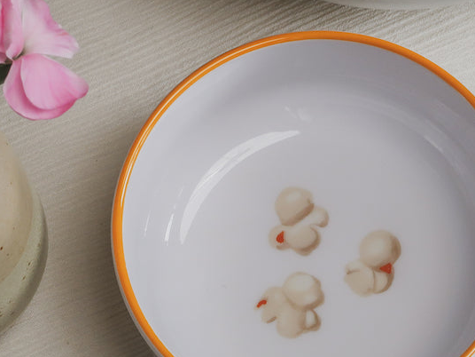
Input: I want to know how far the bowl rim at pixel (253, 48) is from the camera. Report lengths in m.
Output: 0.563 m.
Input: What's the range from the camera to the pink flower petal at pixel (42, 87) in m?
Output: 0.372 m.
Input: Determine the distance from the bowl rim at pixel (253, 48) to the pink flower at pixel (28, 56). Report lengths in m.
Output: 0.200 m.
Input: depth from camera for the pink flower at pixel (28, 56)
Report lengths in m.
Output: 0.373 m.
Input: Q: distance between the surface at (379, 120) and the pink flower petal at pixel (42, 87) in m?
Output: 0.236 m.
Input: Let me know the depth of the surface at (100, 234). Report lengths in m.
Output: 0.578 m.
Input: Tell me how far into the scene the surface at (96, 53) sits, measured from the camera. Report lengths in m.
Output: 0.603 m.
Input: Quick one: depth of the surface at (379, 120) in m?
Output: 0.582 m.
